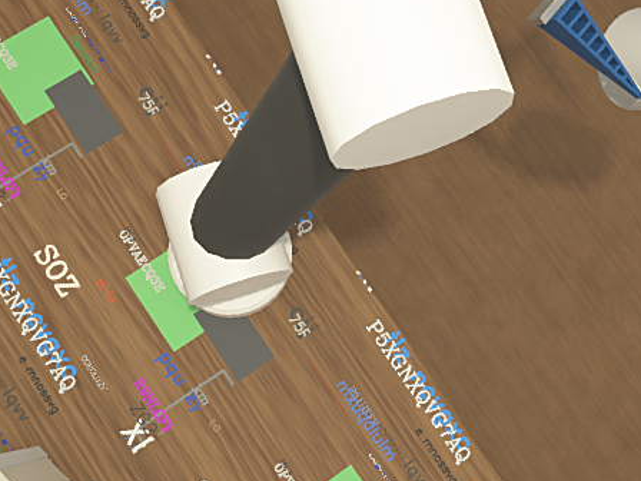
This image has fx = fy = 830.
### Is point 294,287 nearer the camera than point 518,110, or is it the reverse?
point 294,287

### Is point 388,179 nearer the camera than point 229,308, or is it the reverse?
point 229,308

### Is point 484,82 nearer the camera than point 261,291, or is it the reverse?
point 484,82

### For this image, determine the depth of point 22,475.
63.2 centimetres

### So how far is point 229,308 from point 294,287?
7.1 centimetres

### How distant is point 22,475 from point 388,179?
99.8 centimetres

